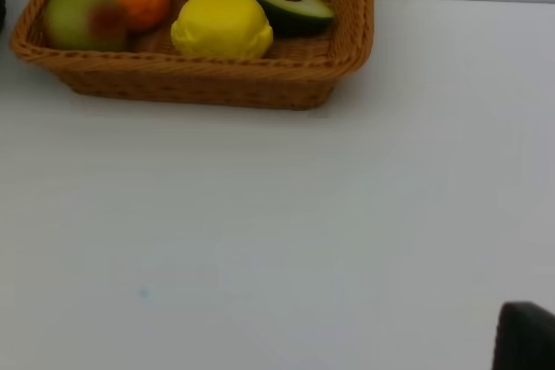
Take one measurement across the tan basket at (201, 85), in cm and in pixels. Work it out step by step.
Real span ≈ 29.4 cm
Opposite edges: (20, 18), (374, 25)
Span in the image = √((374 - 20)² + (25 - 18)²) = 354 px
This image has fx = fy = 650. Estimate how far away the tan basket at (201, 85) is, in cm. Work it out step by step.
Distance = focal length · real span / span in the image = 650 · 29.4 / 354 = 54.0 cm
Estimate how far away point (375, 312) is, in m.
0.416
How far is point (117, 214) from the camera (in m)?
0.487
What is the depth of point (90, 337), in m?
0.416
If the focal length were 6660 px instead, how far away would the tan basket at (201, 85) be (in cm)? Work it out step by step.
Distance = focal length · real span / span in the image = 6660 · 29.4 / 354 = 553.1 cm
